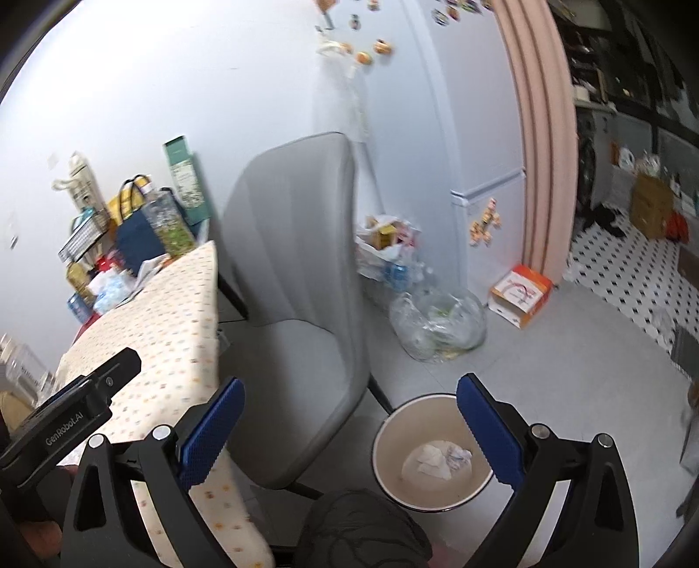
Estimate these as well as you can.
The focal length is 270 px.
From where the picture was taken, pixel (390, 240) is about 116.7 cm away.
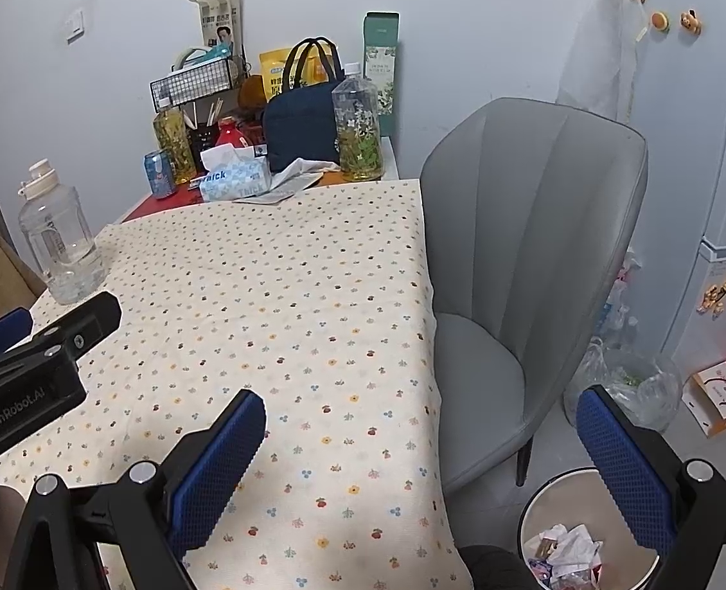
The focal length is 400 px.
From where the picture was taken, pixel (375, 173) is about 75.8 cm away.
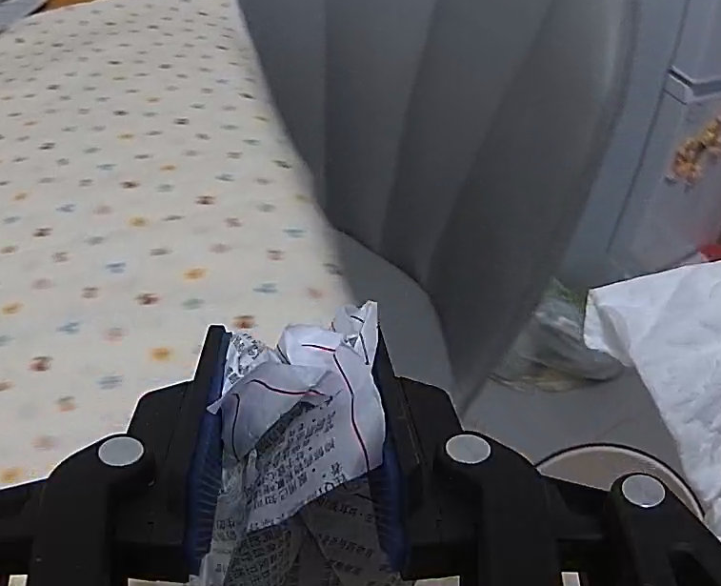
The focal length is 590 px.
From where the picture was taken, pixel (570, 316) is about 100.4 cm away.
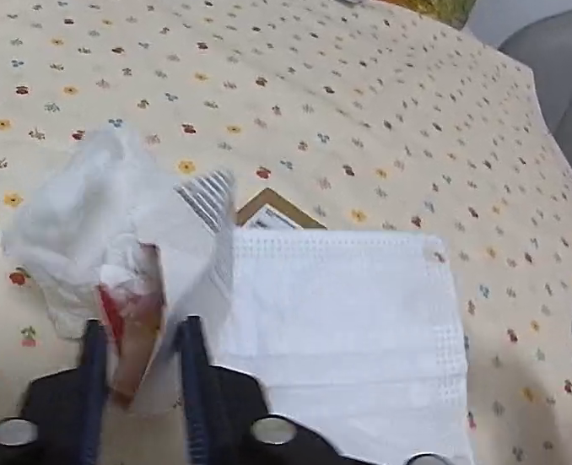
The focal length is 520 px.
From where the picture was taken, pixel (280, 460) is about 7.6 cm away.
